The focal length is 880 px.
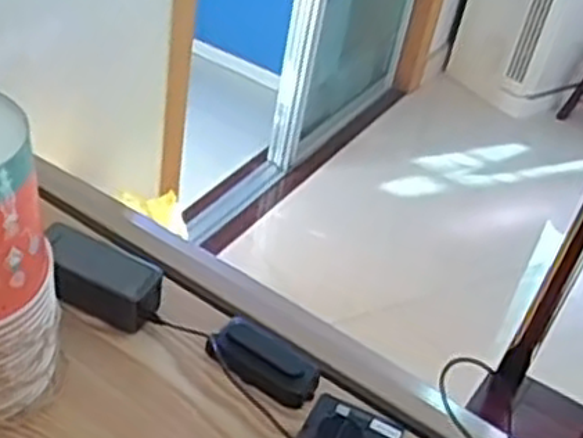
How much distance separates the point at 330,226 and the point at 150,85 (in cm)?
83.1

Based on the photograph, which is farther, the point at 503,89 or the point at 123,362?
the point at 503,89

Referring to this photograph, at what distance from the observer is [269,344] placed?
32.66 inches

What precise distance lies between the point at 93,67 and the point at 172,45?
5.62 inches

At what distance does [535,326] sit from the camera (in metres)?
1.31

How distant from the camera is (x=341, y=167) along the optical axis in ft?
7.61

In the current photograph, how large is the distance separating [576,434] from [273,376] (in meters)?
0.68

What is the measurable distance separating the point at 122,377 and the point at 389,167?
1.69m

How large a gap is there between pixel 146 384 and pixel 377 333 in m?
1.24

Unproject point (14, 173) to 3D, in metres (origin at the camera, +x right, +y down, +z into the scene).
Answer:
(-0.202, -0.033, 0.630)

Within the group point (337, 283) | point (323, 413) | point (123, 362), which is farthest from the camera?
point (337, 283)

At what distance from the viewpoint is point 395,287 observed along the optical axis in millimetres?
2345

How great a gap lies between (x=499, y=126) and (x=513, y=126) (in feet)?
0.13

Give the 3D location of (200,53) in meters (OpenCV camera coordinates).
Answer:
(-0.274, -0.496, 2.650)

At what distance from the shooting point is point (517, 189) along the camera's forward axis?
2594mm

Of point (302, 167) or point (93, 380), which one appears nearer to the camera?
point (93, 380)

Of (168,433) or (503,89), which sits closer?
(168,433)

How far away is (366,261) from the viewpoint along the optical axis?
7.601 feet

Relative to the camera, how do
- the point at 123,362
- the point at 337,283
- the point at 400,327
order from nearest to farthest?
the point at 123,362
the point at 400,327
the point at 337,283

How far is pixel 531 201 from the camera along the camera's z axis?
8.403ft

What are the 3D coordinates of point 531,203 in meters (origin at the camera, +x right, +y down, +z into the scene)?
(0.666, -0.043, 2.551)

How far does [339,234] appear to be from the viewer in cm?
228.5

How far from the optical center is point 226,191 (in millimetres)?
2323
